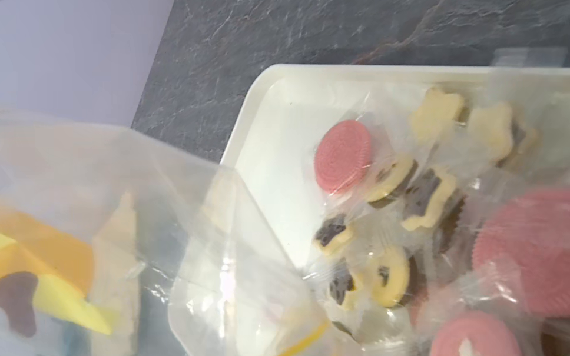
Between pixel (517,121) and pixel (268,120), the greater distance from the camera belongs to pixel (268,120).
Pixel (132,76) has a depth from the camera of 0.657 meters.
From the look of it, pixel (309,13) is 0.367 meters from the camera.
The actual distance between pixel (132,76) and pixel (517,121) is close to 0.606 meters.
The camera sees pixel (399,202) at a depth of 0.214 meters.
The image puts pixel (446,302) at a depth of 0.160 meters.
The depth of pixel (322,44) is 0.341 meters.
